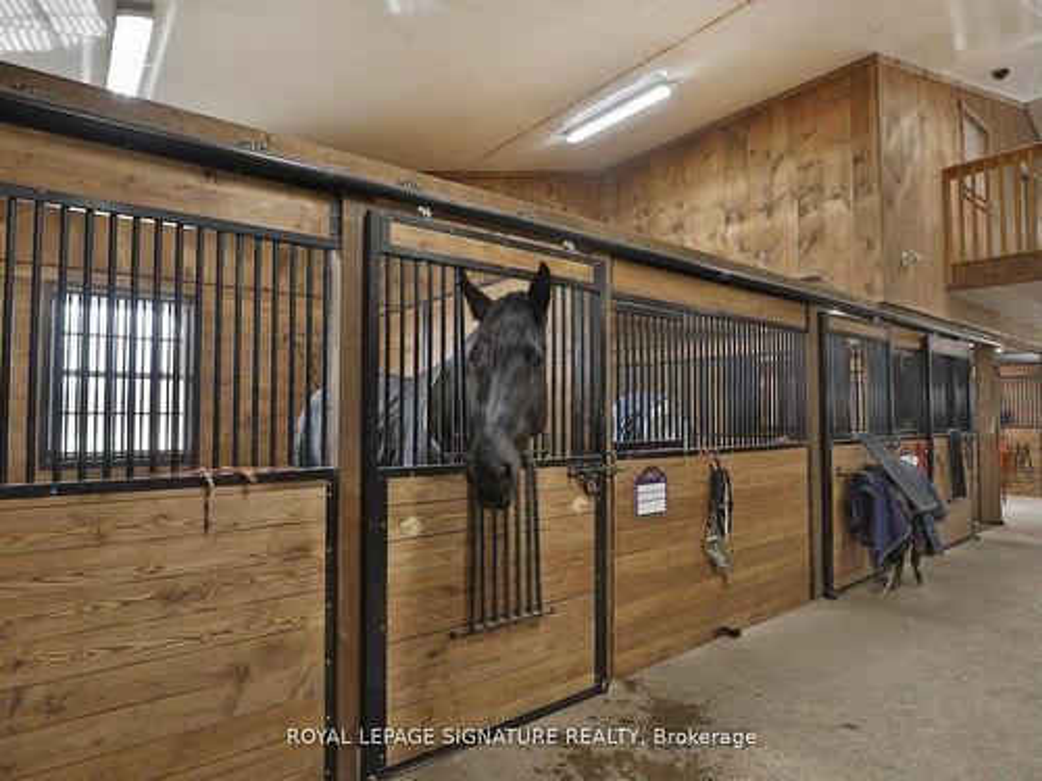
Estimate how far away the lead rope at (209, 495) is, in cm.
156.2
